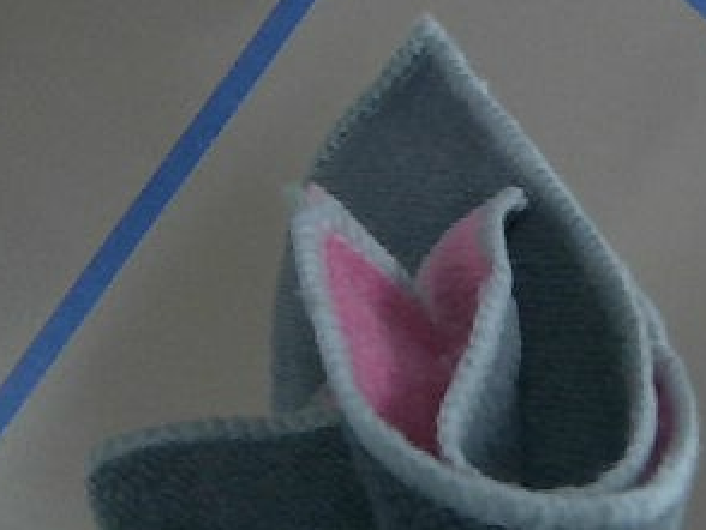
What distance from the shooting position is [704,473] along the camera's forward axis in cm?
52.1

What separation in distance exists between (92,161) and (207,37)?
0.181ft

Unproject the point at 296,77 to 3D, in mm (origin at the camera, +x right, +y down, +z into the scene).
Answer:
(-19, -63, 377)

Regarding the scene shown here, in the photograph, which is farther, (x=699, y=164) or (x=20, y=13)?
(x=699, y=164)

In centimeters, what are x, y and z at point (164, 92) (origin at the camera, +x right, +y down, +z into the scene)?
(-6.1, -5.6, 36.7)

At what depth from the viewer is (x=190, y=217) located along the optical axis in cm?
38.9

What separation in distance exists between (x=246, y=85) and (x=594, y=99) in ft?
0.436

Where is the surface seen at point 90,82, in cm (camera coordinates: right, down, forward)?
(-8.2, -5.8, 35.9)

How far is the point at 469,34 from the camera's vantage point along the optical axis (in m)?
0.387

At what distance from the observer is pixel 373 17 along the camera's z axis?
37.5 cm

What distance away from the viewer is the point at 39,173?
1.208ft

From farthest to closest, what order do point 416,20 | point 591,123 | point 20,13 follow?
point 591,123 > point 416,20 > point 20,13

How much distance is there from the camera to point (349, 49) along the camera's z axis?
1.238 ft

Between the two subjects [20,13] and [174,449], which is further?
[20,13]

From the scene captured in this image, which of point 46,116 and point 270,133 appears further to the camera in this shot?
point 270,133

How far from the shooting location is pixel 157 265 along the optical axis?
39.4cm

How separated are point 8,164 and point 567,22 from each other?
196mm

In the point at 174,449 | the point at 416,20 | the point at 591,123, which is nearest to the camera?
the point at 174,449

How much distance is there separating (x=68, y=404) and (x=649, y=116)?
0.239m

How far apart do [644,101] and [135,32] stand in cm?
19.2

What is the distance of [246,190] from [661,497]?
26.6 cm

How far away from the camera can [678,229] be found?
0.453m

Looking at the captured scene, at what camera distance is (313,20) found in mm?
369
